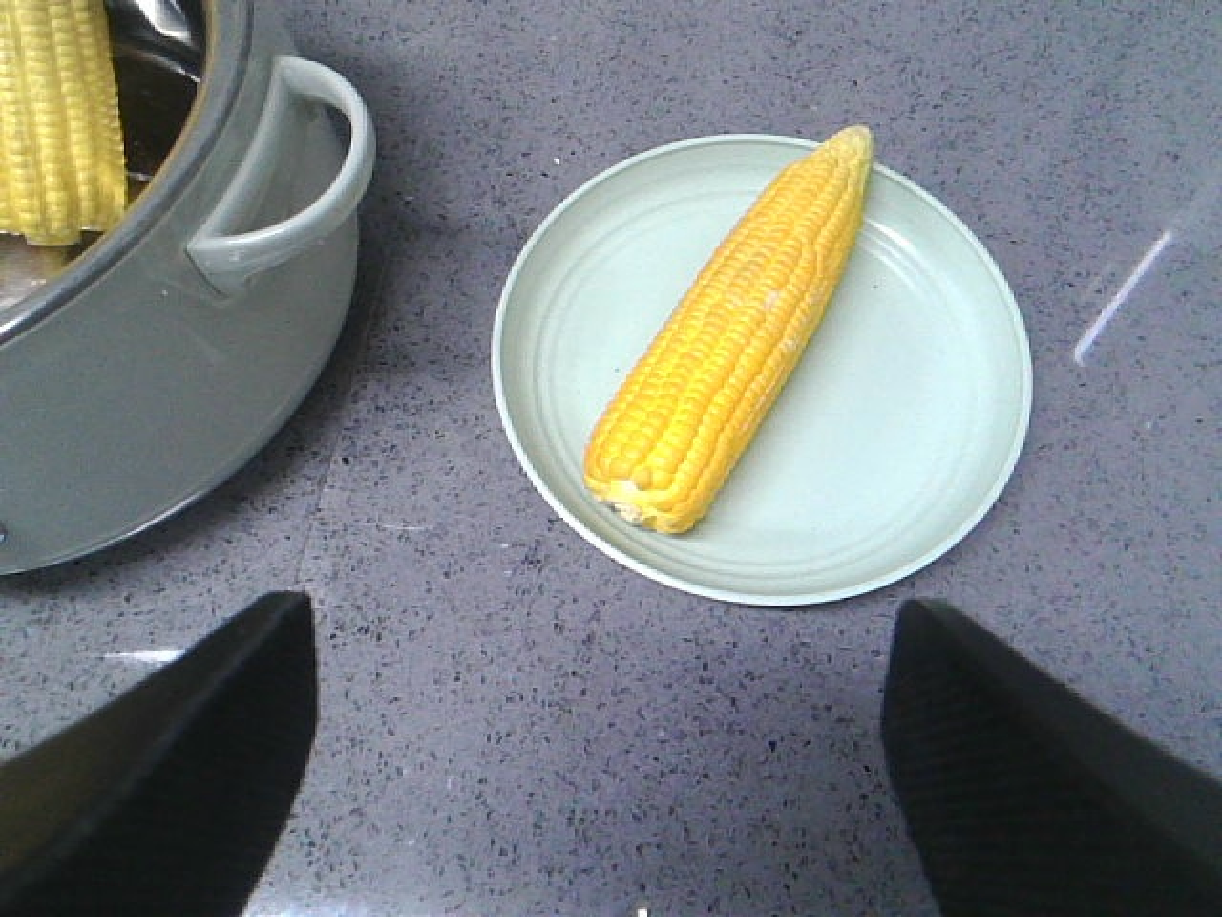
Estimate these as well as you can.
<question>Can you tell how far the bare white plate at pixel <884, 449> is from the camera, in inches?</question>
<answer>It's roughly 13.8 inches from the lens.</answer>
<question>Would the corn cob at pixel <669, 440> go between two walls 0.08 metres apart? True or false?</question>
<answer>true</answer>
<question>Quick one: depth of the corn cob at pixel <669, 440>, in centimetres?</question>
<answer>Somewhere near 30.8 centimetres.</answer>
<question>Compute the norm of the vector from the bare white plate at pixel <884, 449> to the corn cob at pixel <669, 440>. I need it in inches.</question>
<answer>Around 3.6 inches.</answer>
